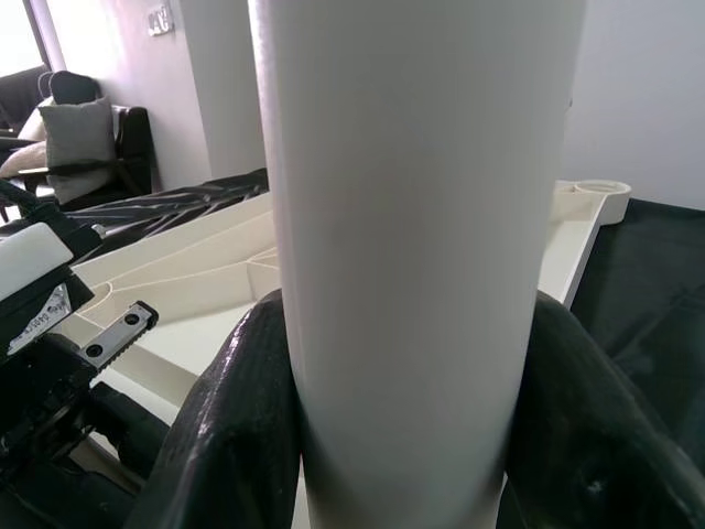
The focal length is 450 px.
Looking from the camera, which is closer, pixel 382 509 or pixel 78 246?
pixel 382 509

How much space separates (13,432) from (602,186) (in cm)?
51.7

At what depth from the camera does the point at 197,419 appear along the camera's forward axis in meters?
0.056

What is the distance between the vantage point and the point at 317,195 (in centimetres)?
5.5

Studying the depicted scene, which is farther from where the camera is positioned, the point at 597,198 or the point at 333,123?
the point at 597,198

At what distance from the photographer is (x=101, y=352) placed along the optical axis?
18.3 cm

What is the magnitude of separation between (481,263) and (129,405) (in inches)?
6.84

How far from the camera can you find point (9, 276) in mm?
121

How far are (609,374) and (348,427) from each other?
0.035 m

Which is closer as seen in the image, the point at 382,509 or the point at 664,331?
the point at 382,509

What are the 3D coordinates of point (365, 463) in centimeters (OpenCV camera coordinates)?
(0.2, 2.9, 6.2)

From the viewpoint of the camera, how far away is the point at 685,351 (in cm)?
25.4

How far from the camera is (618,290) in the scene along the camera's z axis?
1.066ft

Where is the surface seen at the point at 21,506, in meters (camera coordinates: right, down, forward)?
(-0.112, 0.083, 0.150)

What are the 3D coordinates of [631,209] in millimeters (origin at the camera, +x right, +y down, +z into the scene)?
(312, -55, 498)

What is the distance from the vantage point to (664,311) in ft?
0.967

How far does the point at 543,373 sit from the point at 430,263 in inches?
0.93

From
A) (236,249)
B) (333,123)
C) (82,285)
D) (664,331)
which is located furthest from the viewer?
(236,249)

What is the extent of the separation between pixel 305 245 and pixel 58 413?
0.518 feet

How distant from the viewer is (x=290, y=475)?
0.063 metres

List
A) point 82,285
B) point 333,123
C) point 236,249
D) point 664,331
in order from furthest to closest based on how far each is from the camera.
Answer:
point 236,249, point 664,331, point 82,285, point 333,123

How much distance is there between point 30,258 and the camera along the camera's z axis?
0.412 feet

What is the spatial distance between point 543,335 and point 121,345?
0.584ft
